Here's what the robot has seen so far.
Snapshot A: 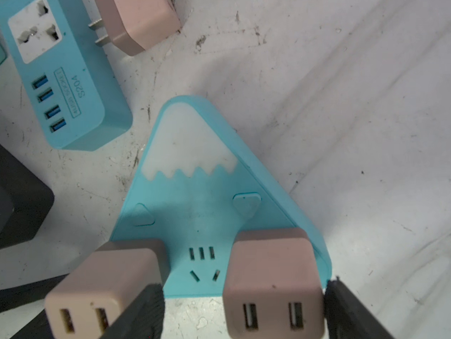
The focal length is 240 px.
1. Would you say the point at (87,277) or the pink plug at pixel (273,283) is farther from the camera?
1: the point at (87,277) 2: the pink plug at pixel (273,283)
1
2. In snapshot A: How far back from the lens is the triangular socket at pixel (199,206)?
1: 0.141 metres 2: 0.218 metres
1
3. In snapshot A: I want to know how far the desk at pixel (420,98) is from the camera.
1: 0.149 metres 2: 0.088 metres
1
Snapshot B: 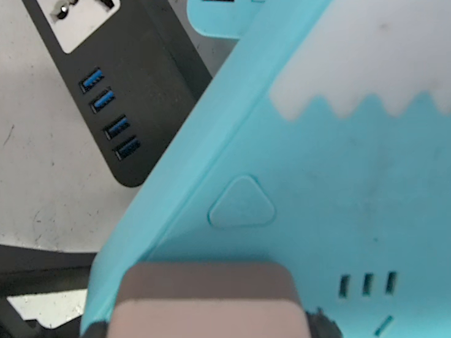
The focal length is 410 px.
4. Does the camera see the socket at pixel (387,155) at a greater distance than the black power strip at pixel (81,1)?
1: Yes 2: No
2
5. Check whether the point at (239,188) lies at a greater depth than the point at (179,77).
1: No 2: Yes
1
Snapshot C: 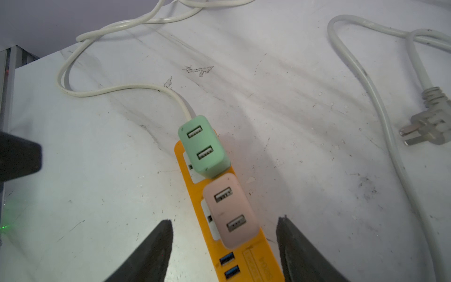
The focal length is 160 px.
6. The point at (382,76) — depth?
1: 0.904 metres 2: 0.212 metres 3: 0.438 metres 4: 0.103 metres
2
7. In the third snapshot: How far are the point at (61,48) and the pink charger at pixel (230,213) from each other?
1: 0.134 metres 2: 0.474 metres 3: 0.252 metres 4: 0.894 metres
2
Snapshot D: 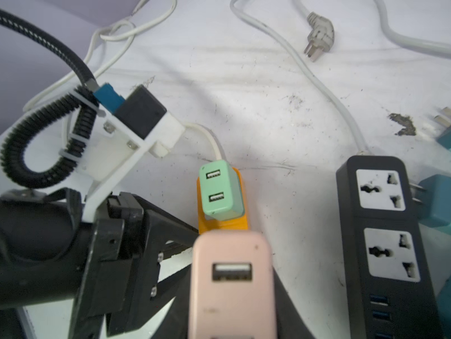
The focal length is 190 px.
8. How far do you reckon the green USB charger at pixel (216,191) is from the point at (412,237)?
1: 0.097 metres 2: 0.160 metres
2
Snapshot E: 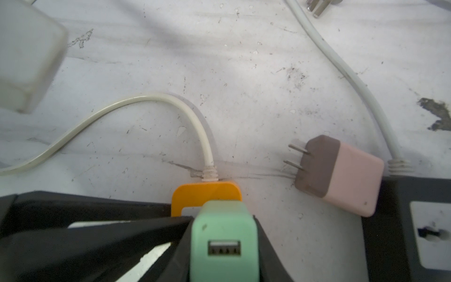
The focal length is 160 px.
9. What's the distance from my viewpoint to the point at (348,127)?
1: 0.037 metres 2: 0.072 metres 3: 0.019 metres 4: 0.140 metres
4
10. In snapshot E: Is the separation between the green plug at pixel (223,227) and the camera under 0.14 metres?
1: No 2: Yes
2
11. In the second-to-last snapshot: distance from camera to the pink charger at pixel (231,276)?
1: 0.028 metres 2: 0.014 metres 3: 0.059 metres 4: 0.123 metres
3
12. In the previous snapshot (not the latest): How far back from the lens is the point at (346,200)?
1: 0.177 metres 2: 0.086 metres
1
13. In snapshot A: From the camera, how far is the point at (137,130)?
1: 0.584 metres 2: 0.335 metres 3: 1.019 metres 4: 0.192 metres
4
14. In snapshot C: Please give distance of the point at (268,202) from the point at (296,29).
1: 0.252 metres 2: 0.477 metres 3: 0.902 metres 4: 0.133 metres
1
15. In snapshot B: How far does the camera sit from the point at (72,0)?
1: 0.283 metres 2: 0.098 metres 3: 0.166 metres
3
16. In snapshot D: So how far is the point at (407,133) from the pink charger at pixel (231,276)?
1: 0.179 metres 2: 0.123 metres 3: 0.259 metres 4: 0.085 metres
3
